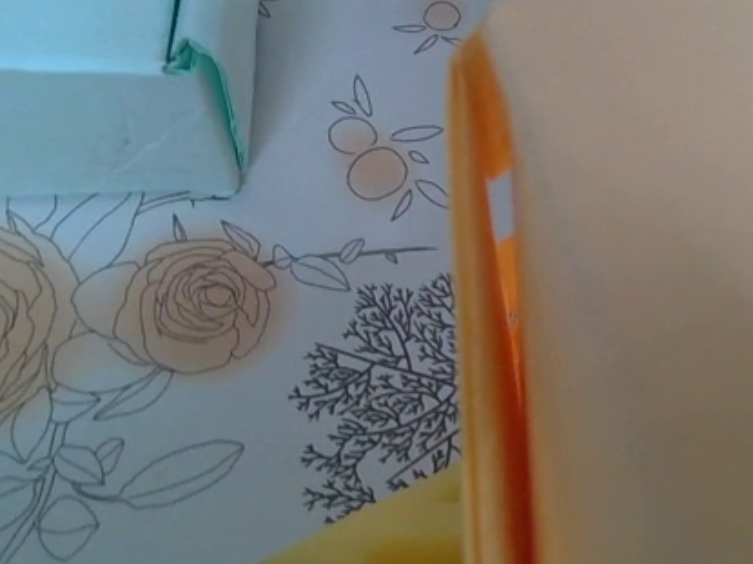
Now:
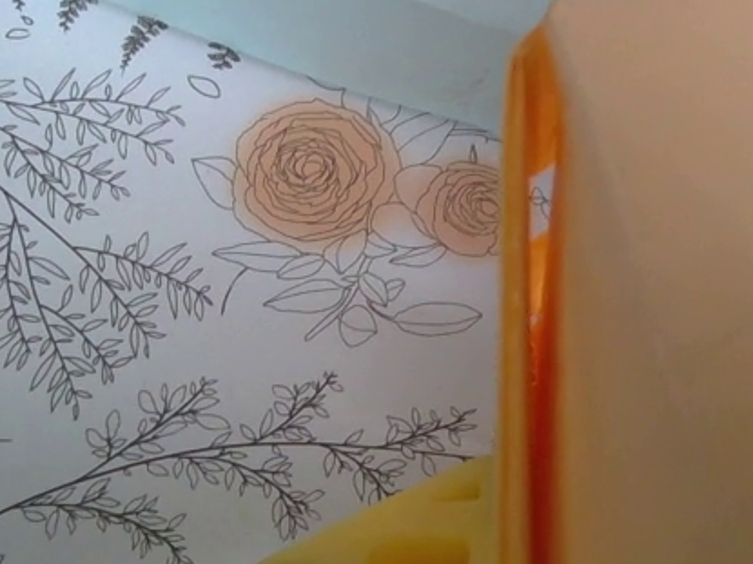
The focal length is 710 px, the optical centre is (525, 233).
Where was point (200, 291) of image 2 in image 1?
out of view
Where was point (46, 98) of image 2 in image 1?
out of view
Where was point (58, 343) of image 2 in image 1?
out of view
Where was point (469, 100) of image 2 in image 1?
[132, 166]
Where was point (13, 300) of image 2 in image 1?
out of view
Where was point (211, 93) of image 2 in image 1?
out of view
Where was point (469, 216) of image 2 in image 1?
[193, 317]
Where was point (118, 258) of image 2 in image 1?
out of view
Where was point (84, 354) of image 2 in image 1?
out of view
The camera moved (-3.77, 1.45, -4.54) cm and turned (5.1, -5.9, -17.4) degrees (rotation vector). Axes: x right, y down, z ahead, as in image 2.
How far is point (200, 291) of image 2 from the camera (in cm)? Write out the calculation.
Match in image 1: out of view, so can't triangulate
Estimated depth: about 16.2 cm
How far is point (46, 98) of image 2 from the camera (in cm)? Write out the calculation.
Match in image 1: out of view, so can't triangulate
Estimated depth: about 17.0 cm
